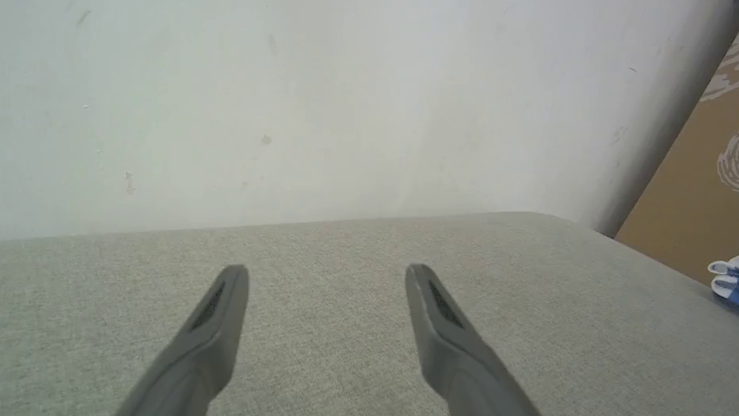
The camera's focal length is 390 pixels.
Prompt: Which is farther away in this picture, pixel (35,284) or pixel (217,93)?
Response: Pixel (217,93)

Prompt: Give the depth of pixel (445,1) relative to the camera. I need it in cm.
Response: Approx. 45.8 centimetres

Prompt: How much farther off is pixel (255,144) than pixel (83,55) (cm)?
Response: Approx. 11.4 centimetres

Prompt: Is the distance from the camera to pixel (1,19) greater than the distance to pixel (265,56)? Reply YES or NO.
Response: NO

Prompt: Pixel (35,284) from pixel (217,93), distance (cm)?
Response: Approx. 21.9 centimetres

